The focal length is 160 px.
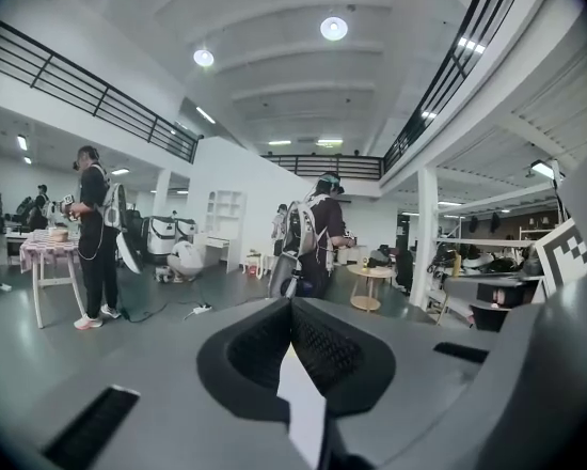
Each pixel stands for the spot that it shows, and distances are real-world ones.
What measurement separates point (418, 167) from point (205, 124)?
8.66 meters

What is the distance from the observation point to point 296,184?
4.33m

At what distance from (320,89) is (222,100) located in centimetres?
449.8

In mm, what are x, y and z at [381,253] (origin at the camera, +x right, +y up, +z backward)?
(2581, -584, -4450)

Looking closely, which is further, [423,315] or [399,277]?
[399,277]

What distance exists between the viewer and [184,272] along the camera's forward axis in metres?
2.88

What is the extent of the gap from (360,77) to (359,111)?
197.6cm

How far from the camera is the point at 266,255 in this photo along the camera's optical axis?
169.81 inches

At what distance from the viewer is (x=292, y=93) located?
18.665 feet

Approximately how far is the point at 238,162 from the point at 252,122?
5.13 metres

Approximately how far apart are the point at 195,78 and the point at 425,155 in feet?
25.66

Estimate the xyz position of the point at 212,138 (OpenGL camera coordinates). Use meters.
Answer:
(-2.908, 3.431, -4.816)

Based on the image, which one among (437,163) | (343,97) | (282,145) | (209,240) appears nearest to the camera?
(437,163)

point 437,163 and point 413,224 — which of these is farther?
point 413,224

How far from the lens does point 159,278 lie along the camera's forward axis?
2583 mm

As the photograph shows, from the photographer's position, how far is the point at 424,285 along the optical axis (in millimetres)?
2651

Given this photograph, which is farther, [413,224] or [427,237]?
[413,224]

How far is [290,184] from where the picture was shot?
14.277 ft

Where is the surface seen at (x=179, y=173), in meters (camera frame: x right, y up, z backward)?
(-3.905, 2.035, -4.584)

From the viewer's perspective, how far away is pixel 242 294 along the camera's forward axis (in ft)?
9.54

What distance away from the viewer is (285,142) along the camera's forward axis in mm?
9450

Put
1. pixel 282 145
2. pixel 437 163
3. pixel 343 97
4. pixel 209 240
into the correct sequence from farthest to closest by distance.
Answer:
1. pixel 282 145
2. pixel 343 97
3. pixel 209 240
4. pixel 437 163

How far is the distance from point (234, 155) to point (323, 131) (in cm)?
621.8
